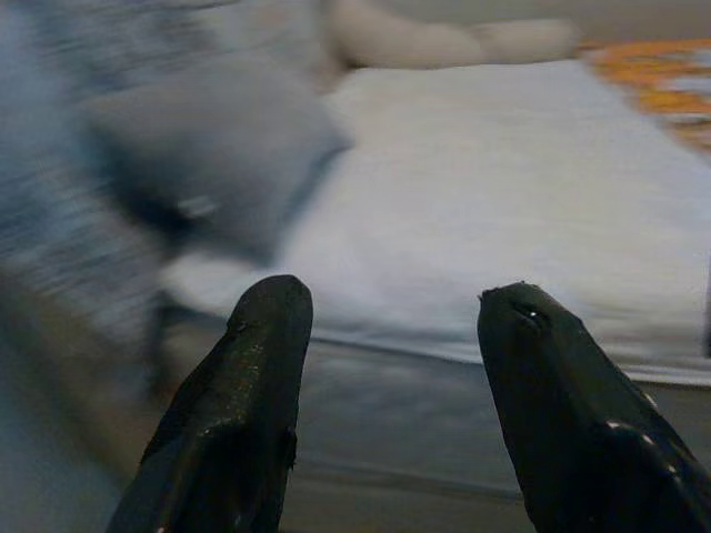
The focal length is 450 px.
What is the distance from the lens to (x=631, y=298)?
49.4 cm

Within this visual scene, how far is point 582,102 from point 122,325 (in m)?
0.98

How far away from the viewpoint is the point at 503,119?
0.93 meters

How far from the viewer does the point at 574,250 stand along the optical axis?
549 mm

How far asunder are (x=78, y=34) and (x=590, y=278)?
0.65m

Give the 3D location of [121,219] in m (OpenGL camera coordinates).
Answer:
(-0.279, 0.058, -0.531)

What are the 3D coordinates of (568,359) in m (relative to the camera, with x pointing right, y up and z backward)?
(0.032, -0.014, -0.069)

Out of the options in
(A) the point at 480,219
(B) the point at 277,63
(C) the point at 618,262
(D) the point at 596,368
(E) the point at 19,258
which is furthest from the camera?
(B) the point at 277,63

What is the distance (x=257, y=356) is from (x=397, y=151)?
802 millimetres

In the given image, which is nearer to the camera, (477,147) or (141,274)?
(141,274)

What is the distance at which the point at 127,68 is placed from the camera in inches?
22.90

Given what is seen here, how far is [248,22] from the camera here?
881mm

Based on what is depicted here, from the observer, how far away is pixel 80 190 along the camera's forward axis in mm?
486

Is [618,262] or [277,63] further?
[277,63]

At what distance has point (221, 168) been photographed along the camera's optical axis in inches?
21.02

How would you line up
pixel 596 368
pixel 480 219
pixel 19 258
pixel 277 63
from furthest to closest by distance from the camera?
pixel 277 63
pixel 480 219
pixel 19 258
pixel 596 368

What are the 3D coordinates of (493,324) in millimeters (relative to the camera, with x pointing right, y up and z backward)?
(28, -12, -94)

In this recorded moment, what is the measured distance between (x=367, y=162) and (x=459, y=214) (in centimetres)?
24.5

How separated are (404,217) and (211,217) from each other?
0.25 m

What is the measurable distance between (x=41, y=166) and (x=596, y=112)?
95.8 centimetres

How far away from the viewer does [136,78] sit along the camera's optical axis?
1.949ft

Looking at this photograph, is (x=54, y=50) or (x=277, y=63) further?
(x=277, y=63)

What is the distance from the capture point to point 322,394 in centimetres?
60.0
